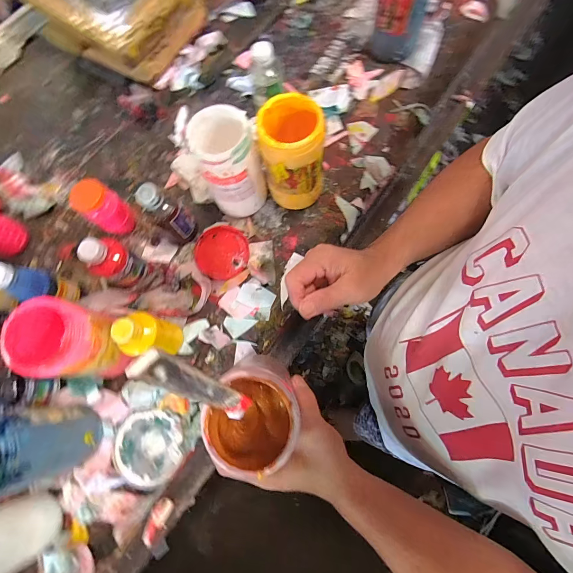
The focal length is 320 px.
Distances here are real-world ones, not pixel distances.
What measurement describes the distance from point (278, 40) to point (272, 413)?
745mm

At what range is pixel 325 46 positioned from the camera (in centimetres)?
69.1

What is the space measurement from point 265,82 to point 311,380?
118.2 cm

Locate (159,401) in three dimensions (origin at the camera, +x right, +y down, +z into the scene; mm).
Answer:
(-202, 182, 512)

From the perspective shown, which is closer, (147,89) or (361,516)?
(361,516)

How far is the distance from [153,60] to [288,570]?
2.022 meters

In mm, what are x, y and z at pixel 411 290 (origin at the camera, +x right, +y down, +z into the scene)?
(166, 5, 429)

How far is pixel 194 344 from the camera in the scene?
54.2 centimetres

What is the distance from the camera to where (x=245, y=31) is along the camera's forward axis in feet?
2.294

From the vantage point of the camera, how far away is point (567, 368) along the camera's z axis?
228 millimetres

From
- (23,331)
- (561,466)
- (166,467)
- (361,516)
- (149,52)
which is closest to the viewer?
(561,466)

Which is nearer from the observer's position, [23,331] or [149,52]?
[23,331]

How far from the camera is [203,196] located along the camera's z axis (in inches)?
23.31

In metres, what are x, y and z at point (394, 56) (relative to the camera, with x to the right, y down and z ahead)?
(0.218, -0.463, 0.649)

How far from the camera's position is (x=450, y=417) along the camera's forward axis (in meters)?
0.337

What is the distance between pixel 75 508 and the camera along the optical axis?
1.587 ft

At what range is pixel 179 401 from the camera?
513 millimetres

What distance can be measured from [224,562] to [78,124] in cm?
179.6

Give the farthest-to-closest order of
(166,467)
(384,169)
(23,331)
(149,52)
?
(149,52) → (384,169) → (166,467) → (23,331)

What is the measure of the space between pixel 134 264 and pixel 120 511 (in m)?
0.377

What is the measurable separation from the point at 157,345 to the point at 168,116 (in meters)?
0.472

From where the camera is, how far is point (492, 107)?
1.631 meters

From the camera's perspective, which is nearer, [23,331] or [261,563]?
[23,331]
